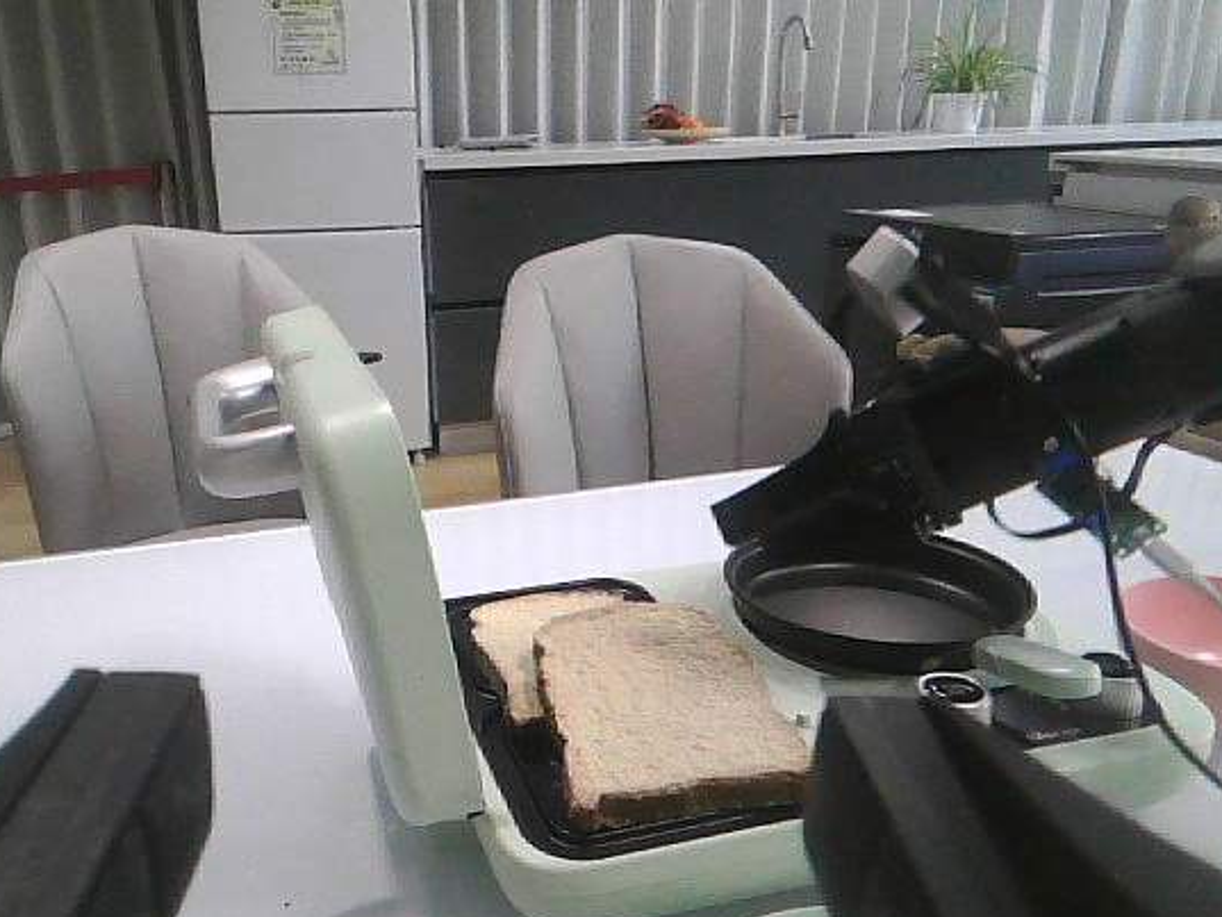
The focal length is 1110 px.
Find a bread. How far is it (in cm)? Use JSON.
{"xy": [658, 704], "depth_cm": 49.4}
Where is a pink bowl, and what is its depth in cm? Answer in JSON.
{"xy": [1204, 638], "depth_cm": 66.7}
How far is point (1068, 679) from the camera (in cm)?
47.8
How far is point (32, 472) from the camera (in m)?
1.563
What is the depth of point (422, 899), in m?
0.498
